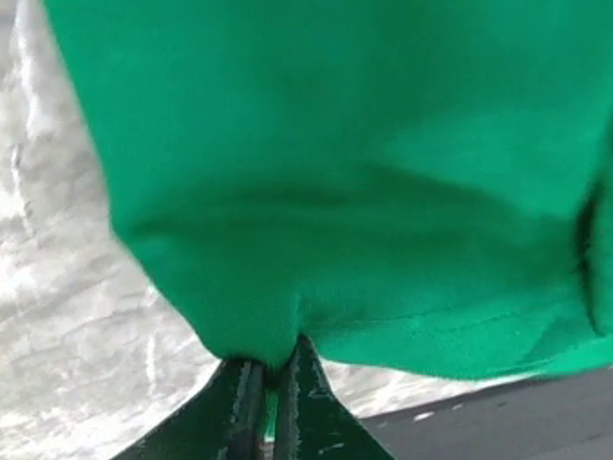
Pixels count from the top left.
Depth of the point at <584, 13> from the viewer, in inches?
5.5 in

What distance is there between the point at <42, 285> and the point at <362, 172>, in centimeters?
7.6 cm

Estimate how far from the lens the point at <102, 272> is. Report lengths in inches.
6.3 in

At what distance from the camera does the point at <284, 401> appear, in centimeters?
10.4 cm

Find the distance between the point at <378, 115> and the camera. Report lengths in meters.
0.147 m

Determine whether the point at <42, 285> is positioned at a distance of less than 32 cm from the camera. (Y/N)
Y

